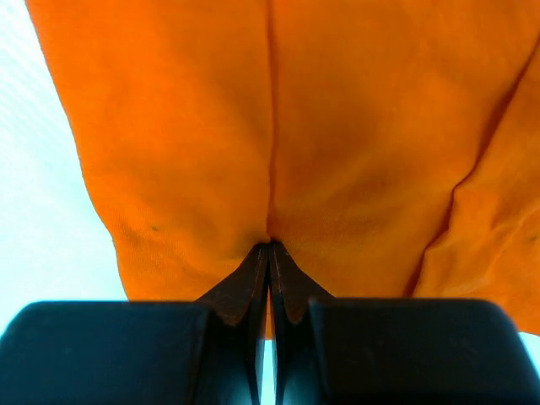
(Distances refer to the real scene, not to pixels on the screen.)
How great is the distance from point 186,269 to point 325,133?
0.085 metres

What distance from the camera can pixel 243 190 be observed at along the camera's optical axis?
5.09 inches

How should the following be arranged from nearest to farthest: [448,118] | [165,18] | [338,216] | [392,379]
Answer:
[392,379] < [165,18] < [448,118] < [338,216]

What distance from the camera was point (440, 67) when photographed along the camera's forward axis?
107 millimetres

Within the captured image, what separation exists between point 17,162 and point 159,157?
5.1 cm

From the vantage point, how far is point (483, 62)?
10.6 cm

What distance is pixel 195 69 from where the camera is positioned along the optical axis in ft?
0.341

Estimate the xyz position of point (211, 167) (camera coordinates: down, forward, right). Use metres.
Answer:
(-0.012, 0.123, -0.021)

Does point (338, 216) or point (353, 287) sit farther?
point (353, 287)

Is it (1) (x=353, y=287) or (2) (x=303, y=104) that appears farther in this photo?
(1) (x=353, y=287)

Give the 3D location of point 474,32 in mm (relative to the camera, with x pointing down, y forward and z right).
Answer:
(-52, 101, 64)

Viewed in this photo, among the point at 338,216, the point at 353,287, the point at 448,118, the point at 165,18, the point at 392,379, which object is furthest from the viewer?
the point at 353,287

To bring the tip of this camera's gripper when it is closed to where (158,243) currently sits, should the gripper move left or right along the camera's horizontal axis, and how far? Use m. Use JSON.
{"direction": "left", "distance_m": 0.046}

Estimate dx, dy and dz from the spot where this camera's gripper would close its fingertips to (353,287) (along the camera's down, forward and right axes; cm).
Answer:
(2.1, 1.3, 4.2)

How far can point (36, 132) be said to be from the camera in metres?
0.112

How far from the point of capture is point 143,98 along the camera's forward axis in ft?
0.359

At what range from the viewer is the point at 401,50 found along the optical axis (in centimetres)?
10.3

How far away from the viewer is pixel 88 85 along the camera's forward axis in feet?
0.343

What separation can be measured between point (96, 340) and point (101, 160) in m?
0.101

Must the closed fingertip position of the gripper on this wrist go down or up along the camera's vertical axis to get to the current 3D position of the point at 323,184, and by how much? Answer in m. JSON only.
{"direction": "up", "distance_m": 0.027}

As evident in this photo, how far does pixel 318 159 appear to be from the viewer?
0.405ft

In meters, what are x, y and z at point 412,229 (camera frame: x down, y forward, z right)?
(0.012, 0.142, 0.062)

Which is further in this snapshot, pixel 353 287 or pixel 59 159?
pixel 353 287

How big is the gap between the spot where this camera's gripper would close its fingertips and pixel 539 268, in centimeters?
12.8

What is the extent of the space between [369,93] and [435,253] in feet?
0.270

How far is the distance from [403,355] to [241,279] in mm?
70

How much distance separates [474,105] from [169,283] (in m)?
0.143
